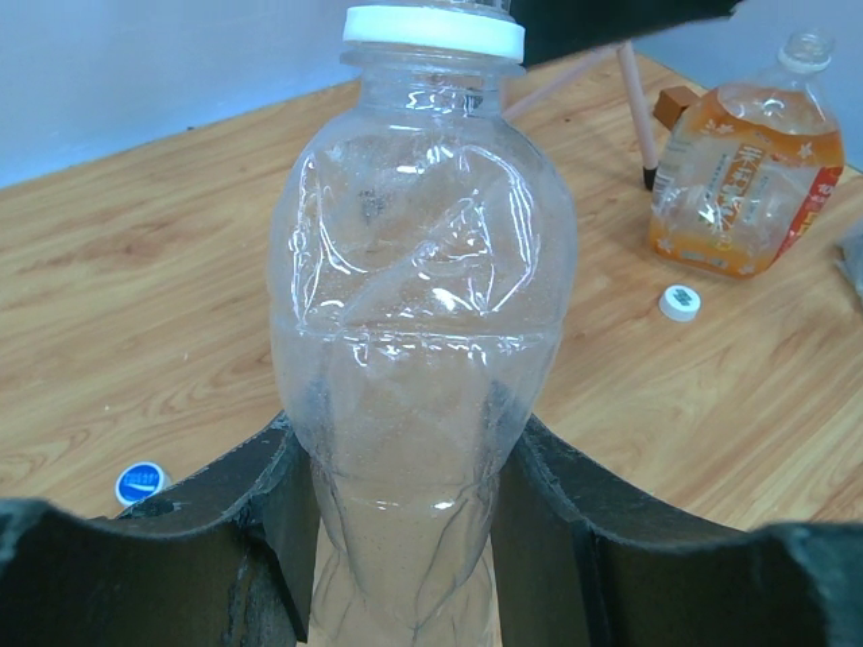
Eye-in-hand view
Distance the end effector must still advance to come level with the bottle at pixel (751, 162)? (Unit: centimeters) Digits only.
28.8
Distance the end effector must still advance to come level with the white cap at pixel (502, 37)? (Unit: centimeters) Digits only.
1.2
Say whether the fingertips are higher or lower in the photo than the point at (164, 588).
higher
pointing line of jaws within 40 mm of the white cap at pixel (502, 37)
nope
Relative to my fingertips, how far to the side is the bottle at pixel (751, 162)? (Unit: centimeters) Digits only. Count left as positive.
-25.1
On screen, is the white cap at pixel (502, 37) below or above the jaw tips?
above
